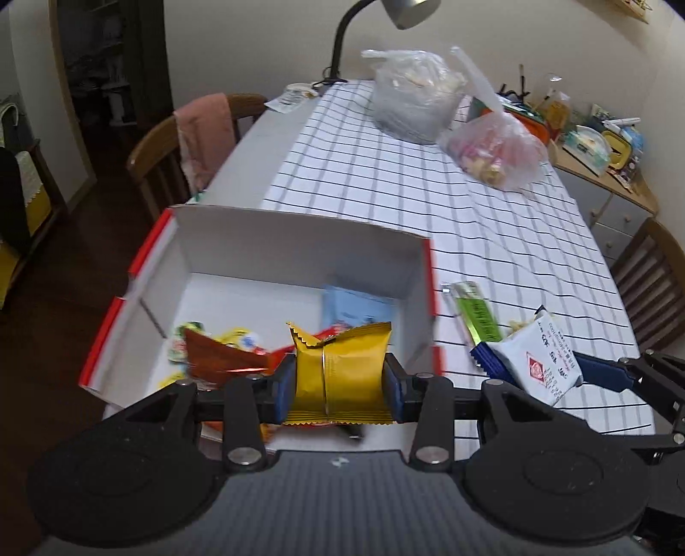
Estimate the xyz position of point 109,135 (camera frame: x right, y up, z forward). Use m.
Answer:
(-2.077, 1.355, 2.113)

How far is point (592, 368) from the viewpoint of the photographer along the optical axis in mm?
157

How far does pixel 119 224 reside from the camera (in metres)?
1.408

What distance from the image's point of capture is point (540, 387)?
0.150 m

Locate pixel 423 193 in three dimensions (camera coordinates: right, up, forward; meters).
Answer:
(0.154, 0.165, 0.554)

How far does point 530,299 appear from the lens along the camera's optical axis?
0.426 m

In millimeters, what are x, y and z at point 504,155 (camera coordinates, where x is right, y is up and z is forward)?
(340, 265, 556)

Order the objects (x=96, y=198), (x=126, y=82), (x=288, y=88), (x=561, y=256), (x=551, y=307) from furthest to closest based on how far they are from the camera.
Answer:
1. (x=126, y=82)
2. (x=96, y=198)
3. (x=288, y=88)
4. (x=561, y=256)
5. (x=551, y=307)

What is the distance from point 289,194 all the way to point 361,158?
0.187 m

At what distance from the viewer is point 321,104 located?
723mm

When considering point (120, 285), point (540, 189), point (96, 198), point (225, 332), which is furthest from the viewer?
point (96, 198)

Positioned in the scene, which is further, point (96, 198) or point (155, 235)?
point (96, 198)

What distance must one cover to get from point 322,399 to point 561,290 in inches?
19.41

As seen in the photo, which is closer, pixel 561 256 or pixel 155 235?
pixel 155 235

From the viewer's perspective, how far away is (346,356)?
14.4 cm

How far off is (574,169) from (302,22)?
96.0 centimetres

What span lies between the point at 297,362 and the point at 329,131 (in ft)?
2.116

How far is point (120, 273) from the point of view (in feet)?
4.005

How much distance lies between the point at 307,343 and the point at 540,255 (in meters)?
0.517

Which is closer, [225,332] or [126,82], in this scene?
[225,332]

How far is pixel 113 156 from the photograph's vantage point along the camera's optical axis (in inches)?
73.39

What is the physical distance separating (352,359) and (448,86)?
0.702 meters

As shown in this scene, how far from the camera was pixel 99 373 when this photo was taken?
202 mm
